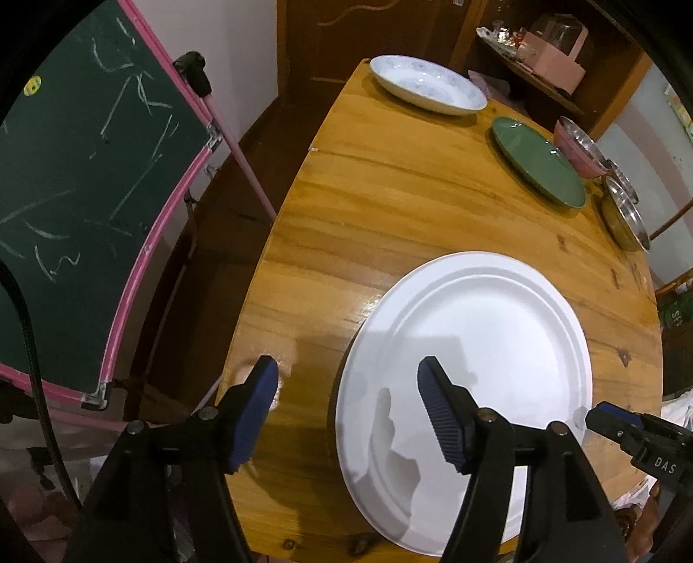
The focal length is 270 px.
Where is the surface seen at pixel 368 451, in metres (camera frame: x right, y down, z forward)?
(0.013, 0.087, 0.129)

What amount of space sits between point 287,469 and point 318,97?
5.342 feet

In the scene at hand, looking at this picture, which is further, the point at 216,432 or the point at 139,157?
the point at 139,157

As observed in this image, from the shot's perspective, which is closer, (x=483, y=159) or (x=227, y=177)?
(x=483, y=159)

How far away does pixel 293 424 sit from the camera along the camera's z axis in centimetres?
14.7

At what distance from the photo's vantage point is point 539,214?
23.7cm

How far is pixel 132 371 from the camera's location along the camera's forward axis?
647mm

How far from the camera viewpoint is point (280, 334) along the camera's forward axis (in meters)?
0.166

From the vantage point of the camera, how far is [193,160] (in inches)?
14.44

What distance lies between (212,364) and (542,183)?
3.058 ft

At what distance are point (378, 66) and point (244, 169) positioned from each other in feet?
1.150

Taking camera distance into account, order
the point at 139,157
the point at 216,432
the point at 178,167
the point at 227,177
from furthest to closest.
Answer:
the point at 227,177
the point at 178,167
the point at 139,157
the point at 216,432

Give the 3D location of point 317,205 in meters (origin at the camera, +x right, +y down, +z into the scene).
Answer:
(-0.022, -0.070, 0.204)

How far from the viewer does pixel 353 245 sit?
0.636 ft

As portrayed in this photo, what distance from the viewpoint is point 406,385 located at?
0.156m

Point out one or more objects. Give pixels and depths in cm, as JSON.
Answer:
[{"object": "wooden table", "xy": [390, 203], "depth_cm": 21.2}, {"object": "white plate", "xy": [471, 346], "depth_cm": 17.0}]

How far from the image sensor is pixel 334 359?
0.164m

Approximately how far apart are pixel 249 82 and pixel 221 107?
0.248 metres
